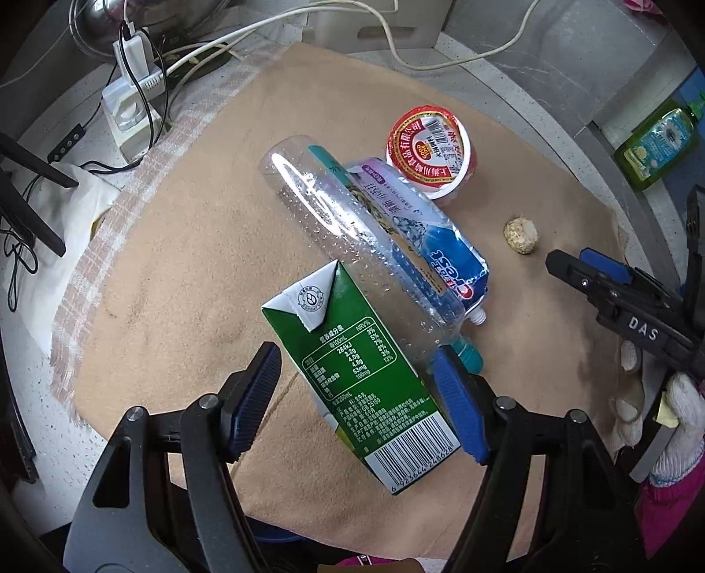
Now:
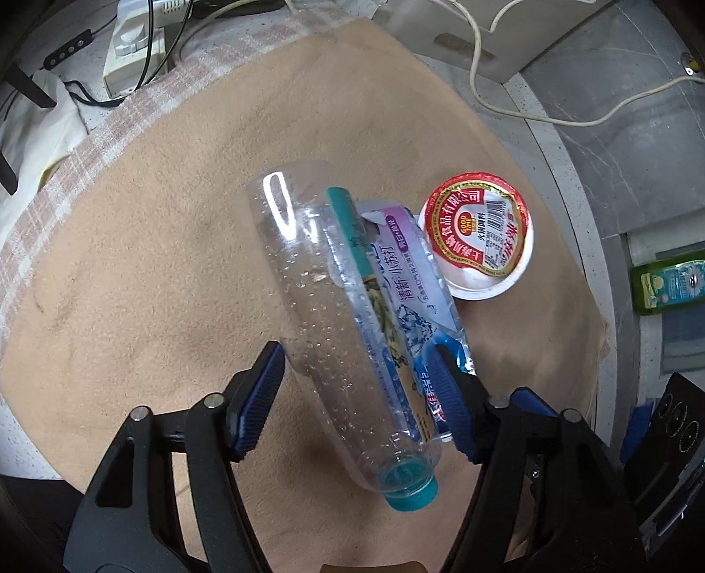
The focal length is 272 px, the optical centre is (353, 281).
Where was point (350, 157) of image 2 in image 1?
[324, 140]
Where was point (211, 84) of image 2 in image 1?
[205, 129]
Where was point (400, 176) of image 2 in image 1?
[365, 141]
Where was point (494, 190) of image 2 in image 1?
[426, 115]
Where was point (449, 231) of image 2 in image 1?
[414, 161]
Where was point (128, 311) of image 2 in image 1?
[193, 285]
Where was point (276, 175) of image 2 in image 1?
[277, 155]
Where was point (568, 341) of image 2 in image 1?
[576, 231]
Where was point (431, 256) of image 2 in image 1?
[405, 181]
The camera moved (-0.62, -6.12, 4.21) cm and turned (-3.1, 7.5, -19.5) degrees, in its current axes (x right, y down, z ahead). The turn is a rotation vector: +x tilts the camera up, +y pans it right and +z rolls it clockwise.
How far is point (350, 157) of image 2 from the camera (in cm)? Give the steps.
Same point in image 1: (324, 140)
Lens distortion: too large to triangulate
Estimated depth: about 17.1 cm
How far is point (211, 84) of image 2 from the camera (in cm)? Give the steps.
Same point in image 1: (205, 129)
Lens distortion: too large to triangulate
Estimated depth: about 13.7 cm
